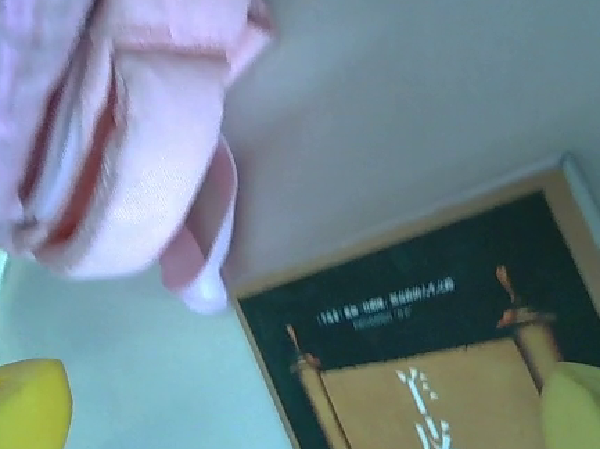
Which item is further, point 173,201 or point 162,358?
point 162,358

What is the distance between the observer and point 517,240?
0.504ft

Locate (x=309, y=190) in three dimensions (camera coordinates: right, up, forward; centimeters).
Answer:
(0.4, 1.3, 21.1)

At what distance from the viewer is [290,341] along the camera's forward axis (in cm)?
21.9

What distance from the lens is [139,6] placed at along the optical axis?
16.6 centimetres

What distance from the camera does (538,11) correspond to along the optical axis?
148mm

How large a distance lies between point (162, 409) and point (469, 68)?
0.804 feet

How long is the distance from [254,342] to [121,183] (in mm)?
91

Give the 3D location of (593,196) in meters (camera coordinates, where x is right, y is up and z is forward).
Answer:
(0.082, 0.008, 0.151)

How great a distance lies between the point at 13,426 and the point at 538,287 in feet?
0.430

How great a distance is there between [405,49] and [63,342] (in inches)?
11.93

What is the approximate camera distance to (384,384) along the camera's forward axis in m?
0.195

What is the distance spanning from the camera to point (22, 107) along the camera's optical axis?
0.597 feet

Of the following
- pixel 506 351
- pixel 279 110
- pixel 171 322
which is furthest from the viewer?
pixel 171 322

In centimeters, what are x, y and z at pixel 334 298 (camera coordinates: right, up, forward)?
(1.3, -2.7, 20.0)

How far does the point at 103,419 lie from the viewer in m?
0.354

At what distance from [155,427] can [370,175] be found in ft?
0.692

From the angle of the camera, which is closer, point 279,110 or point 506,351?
point 506,351

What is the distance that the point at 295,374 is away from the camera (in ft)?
0.730

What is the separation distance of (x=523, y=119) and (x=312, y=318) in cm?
10.3

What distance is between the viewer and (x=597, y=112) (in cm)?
14.6

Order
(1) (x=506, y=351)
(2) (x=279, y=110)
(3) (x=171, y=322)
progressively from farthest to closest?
(3) (x=171, y=322) > (2) (x=279, y=110) > (1) (x=506, y=351)
